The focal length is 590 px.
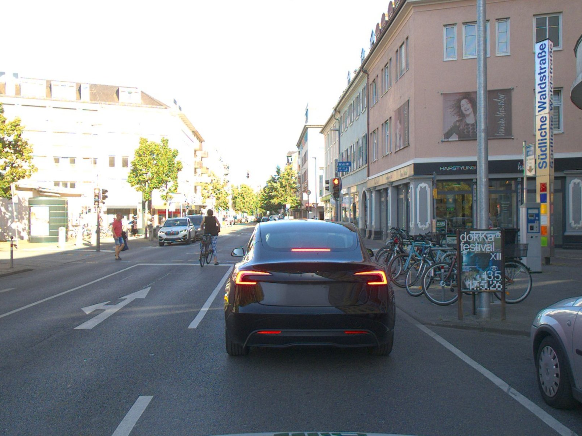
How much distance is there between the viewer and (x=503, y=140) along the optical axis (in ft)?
86.0

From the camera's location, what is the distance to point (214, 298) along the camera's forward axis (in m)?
11.0

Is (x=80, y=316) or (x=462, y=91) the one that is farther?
(x=462, y=91)

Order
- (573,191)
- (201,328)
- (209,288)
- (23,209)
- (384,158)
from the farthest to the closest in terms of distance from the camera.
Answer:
1. (23,209)
2. (384,158)
3. (573,191)
4. (209,288)
5. (201,328)

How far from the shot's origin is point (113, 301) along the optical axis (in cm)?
1059

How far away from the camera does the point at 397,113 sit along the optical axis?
30.9m

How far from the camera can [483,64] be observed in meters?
8.55

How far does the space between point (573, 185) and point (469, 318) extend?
63.6 feet

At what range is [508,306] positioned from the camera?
28.0 feet

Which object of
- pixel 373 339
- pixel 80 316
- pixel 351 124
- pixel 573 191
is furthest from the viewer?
pixel 351 124

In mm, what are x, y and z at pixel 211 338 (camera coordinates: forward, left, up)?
(7467, 1011, -1466)

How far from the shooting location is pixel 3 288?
13810 millimetres

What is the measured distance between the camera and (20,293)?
12.5 meters

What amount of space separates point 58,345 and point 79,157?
7749 centimetres

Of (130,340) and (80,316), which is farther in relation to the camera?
(80,316)

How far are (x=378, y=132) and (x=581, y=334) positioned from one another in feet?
106

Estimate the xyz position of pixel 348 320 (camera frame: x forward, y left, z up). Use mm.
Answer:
(5837, -567, -971)

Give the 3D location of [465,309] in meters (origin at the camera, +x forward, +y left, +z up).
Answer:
(8.61, -2.56, -1.28)

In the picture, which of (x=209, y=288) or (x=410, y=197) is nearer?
(x=209, y=288)

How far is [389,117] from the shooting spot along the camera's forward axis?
109 feet

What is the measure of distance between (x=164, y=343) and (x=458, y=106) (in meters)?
22.7

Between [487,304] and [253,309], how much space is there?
5.54 metres

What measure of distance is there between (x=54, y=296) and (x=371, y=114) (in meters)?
29.8
